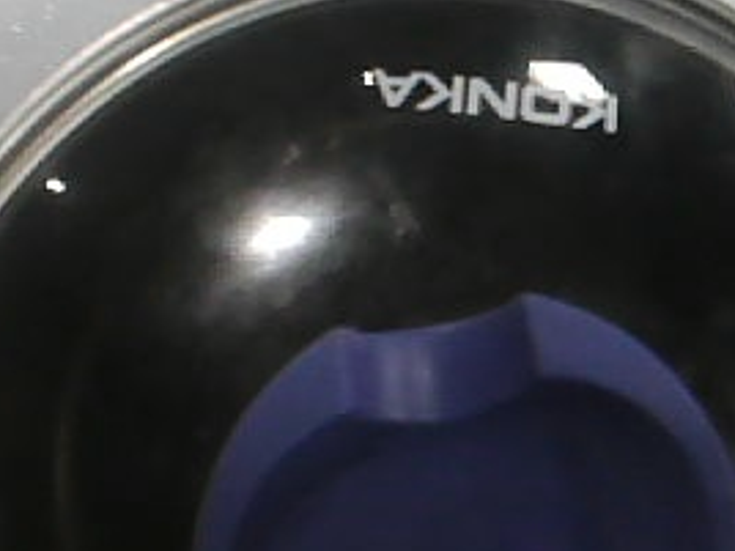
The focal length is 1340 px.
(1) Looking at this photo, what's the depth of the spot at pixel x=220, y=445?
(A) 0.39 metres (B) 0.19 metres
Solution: (B)
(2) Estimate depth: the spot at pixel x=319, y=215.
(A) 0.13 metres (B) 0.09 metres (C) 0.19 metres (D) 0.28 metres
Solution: (C)
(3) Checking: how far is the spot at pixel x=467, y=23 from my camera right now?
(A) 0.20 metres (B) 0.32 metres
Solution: (A)
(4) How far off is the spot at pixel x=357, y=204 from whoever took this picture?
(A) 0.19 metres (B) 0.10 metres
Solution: (A)
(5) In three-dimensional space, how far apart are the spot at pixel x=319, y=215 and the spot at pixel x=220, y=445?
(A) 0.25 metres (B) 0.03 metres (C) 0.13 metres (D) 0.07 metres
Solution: (B)
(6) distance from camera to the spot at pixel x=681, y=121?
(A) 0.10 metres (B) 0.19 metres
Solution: (B)
